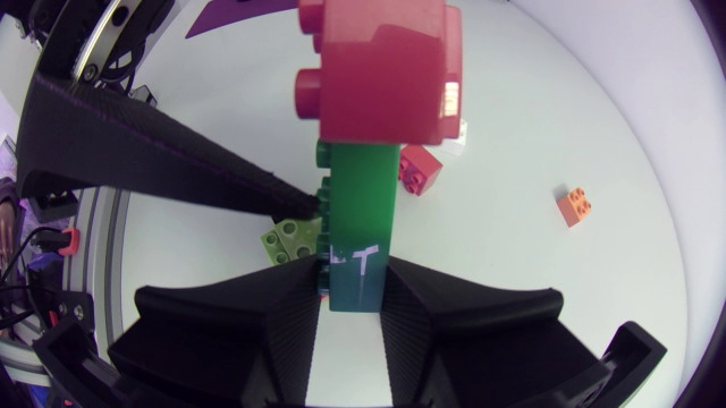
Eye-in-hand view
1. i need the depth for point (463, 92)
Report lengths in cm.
28.0 centimetres from the camera.
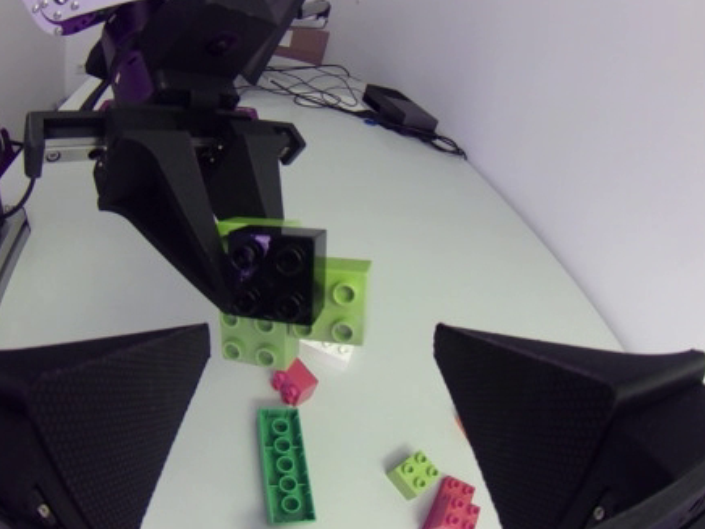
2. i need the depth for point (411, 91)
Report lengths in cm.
116.6 centimetres from the camera.
